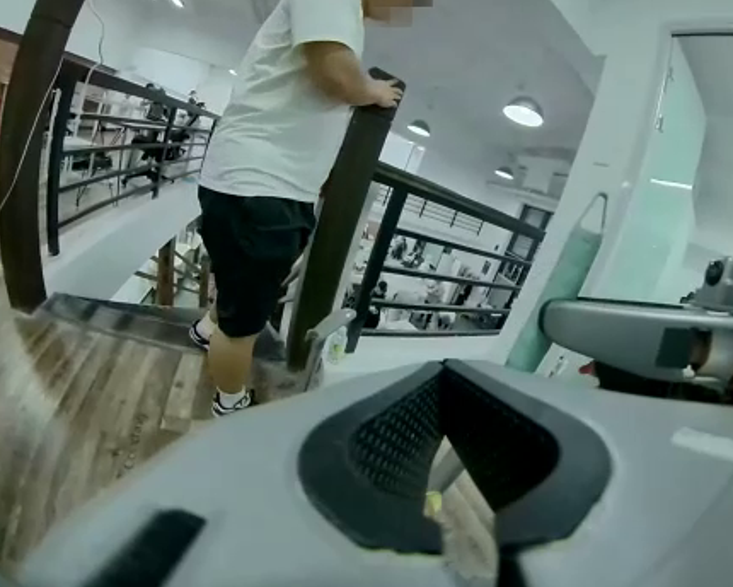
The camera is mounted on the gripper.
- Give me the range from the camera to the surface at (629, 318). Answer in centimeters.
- approximately 8 centimeters
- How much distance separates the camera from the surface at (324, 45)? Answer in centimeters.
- approximately 41 centimeters
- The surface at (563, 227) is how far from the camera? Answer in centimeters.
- approximately 106 centimeters
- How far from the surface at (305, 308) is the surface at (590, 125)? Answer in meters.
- approximately 1.73 meters
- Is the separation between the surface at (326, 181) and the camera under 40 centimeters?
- nope
